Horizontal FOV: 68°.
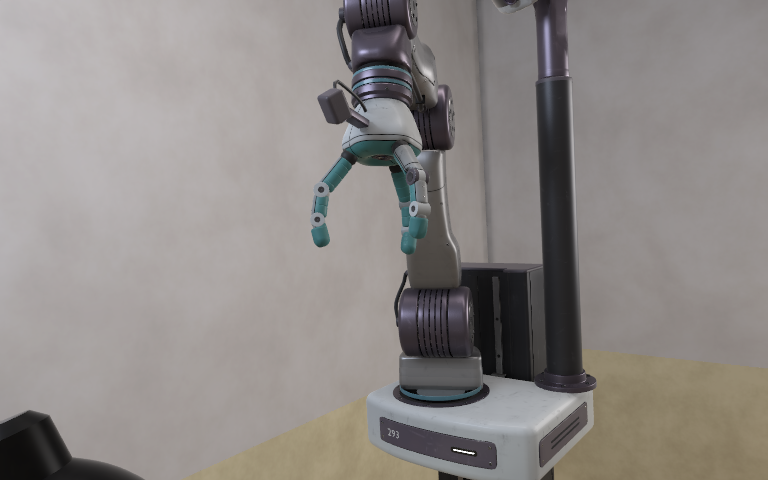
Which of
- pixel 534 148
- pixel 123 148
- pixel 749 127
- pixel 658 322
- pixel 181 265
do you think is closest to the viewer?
pixel 123 148

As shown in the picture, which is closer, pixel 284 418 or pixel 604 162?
pixel 284 418

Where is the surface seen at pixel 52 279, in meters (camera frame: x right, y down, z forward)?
(-0.696, 0.083, 1.205)

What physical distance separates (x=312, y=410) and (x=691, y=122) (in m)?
1.715

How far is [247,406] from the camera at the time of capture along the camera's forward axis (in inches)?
62.97

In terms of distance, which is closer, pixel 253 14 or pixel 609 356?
pixel 253 14

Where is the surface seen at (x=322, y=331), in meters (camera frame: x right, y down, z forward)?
(-0.197, 0.292, 1.835)

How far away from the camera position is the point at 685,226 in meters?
2.182

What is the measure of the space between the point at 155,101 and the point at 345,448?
123.1 centimetres

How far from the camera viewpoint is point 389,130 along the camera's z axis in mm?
519

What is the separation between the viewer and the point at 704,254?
2.150 meters

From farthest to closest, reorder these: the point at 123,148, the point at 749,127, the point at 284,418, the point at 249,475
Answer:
the point at 749,127 > the point at 284,418 > the point at 249,475 > the point at 123,148

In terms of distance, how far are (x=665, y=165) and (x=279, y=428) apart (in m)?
1.705

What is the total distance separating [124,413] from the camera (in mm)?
1324

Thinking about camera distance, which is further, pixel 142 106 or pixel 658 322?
pixel 658 322

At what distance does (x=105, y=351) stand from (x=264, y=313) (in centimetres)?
45.9

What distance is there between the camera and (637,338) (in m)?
2.321

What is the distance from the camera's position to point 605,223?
2364 mm

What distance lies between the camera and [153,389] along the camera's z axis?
138.1 centimetres

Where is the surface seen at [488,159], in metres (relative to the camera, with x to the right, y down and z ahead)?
(0.486, -0.374, 2.669)

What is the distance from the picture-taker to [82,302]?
1.253m

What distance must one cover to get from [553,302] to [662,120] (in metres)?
1.682

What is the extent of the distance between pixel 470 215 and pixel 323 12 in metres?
1.125
